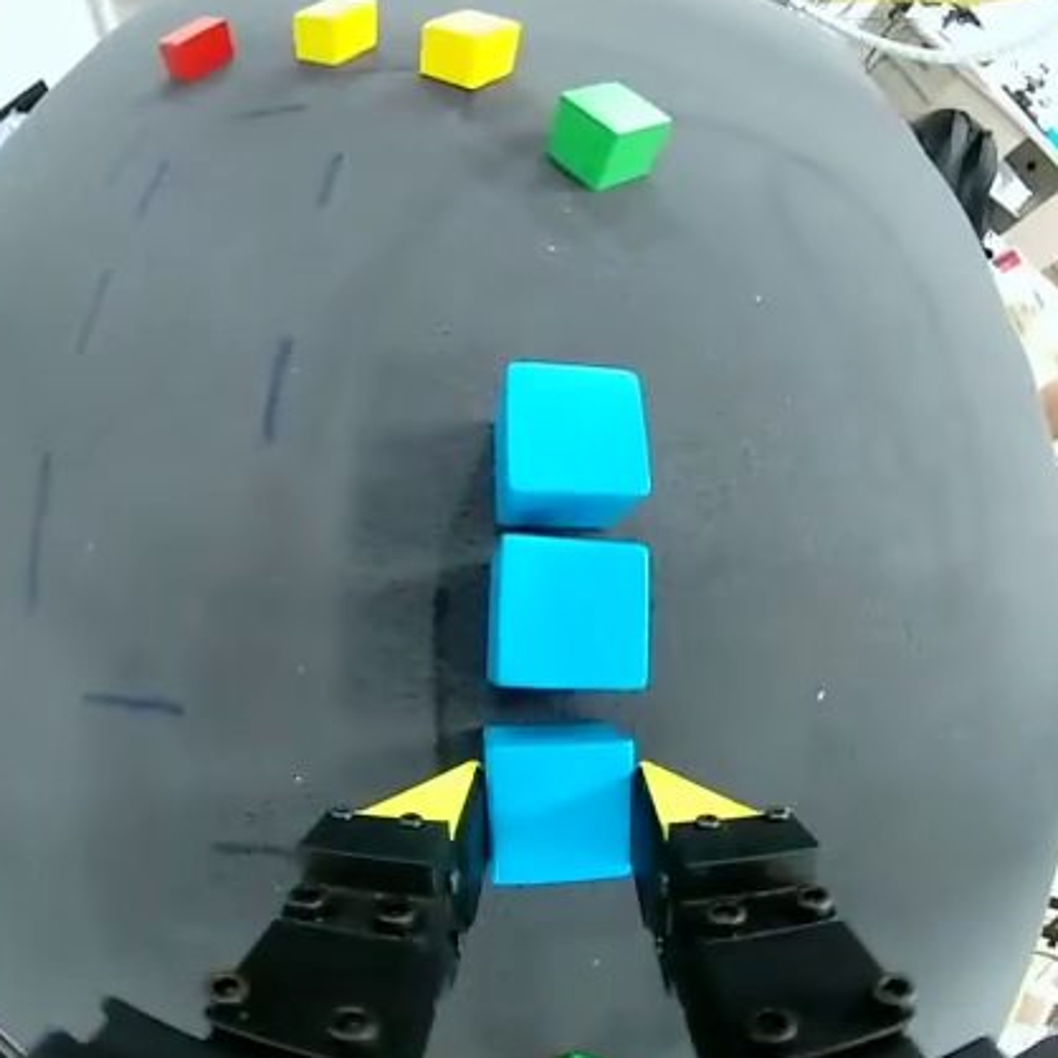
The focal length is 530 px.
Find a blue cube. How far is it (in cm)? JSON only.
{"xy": [570, 431], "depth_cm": 10.9}
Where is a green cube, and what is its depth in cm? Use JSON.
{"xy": [611, 132], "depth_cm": 13.1}
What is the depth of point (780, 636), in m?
0.145
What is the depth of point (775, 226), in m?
0.177
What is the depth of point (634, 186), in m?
0.164
